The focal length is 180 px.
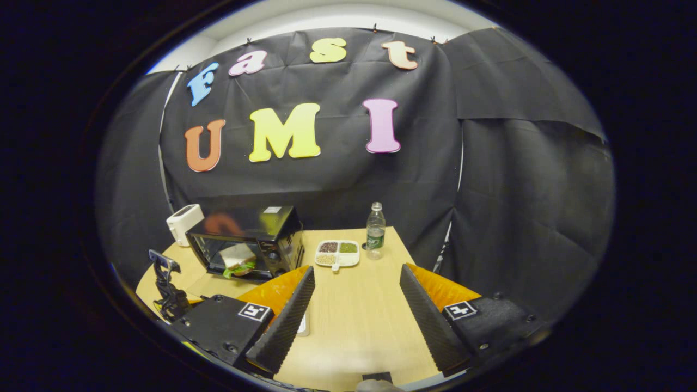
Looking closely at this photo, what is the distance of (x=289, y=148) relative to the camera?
0.721 metres

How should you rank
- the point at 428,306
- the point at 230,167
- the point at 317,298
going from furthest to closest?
the point at 230,167, the point at 317,298, the point at 428,306

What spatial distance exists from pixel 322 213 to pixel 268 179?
309 mm

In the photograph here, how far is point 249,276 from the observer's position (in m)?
0.435

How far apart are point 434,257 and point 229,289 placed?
1.087 m

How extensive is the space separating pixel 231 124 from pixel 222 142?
10.7cm

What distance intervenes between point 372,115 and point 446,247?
0.922 m

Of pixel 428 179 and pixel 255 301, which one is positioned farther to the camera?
pixel 428 179

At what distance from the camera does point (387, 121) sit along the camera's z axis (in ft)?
2.259

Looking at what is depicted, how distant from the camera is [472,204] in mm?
696

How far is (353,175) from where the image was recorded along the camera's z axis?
0.759 m

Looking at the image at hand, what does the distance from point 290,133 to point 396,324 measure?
2.834ft

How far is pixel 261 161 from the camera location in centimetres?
71.5

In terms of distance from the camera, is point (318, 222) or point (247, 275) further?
point (318, 222)

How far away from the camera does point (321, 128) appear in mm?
700

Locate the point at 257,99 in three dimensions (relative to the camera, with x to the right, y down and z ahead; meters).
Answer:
(-0.453, -0.550, 0.627)

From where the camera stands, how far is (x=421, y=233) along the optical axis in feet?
2.903

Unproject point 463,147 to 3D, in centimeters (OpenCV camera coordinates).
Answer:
(57.0, -29.8, 71.8)

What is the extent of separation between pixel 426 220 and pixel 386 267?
46.6cm

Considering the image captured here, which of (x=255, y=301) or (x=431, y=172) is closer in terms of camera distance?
(x=255, y=301)

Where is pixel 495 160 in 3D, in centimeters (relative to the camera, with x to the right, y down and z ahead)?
(60.2, -18.3, 52.5)

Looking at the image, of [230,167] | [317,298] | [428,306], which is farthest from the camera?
[230,167]

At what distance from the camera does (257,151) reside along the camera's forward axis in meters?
0.703
